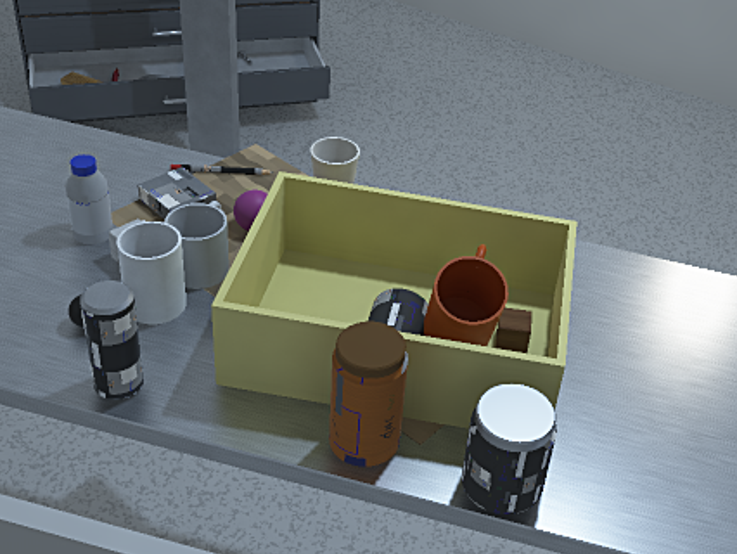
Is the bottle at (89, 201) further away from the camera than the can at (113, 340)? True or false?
True
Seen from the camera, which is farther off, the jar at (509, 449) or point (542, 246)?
Point (542, 246)
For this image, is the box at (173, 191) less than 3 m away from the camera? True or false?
True
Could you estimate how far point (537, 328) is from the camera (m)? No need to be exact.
Around 1.3 m
